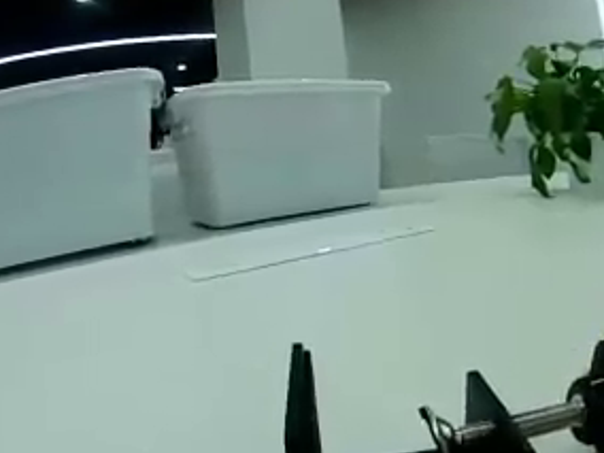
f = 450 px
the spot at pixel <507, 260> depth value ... 380 mm
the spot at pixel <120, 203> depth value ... 680 mm
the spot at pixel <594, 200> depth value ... 723 mm
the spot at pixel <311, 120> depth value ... 789 mm
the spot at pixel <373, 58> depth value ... 4094 mm
